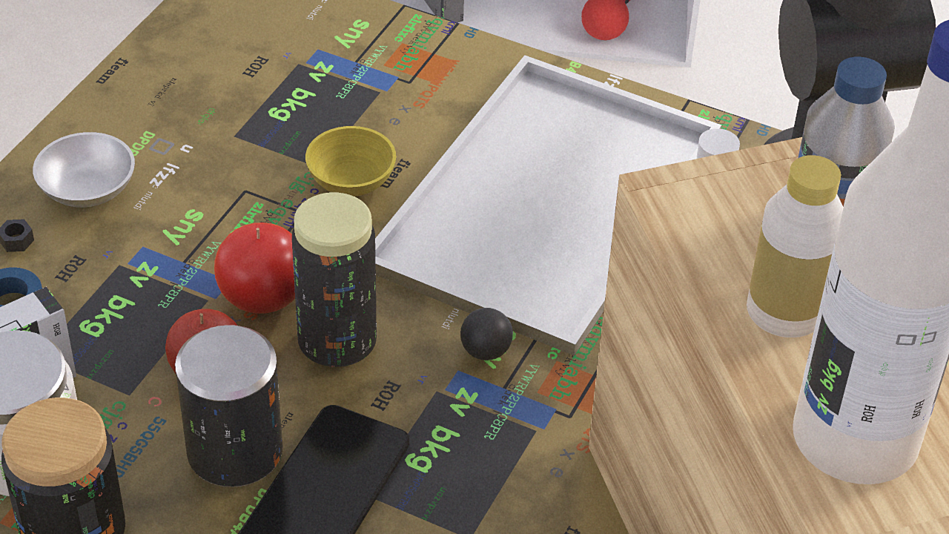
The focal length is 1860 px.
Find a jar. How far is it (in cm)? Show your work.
Location: (334, 279)
Opposite edges: (294, 280), (375, 278)
Span in pixels = √((375 - 294)² + (280 - 278)²) = 81 px
Physical span ≈ 6.3 cm
Depth = focal length × physical span / span in pixels = 1860 × 6.3 / 81 = 144.7 cm
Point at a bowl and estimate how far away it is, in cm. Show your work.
Location: (84, 168)
Opposite edges: (34, 178), (134, 161)
Span in pixels = √((134 - 34)² + (178 - 161)²) = 101 px
Physical span ≈ 8.8 cm
Depth = focal length × physical span / span in pixels = 1860 × 8.8 / 101 = 162.1 cm
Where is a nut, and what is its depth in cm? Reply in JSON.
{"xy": [14, 230], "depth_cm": 160.5}
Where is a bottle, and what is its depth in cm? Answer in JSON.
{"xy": [795, 249], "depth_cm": 111.3}
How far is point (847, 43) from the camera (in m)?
1.495
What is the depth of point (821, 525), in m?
1.066
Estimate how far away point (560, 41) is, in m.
3.141
